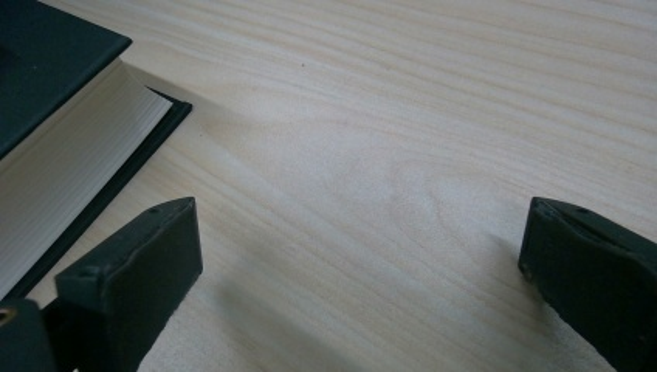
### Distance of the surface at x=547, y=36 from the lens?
Somewhere near 0.136 m.

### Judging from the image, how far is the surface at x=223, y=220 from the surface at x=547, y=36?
Roughly 0.146 m in a straight line.

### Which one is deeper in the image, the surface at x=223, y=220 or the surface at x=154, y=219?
The surface at x=223, y=220, by depth.

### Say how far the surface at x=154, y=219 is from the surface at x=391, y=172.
Roughly 0.074 m.

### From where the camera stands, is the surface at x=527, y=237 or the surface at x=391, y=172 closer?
The surface at x=527, y=237 is nearer.

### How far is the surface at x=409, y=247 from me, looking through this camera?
Looks like 0.102 m.

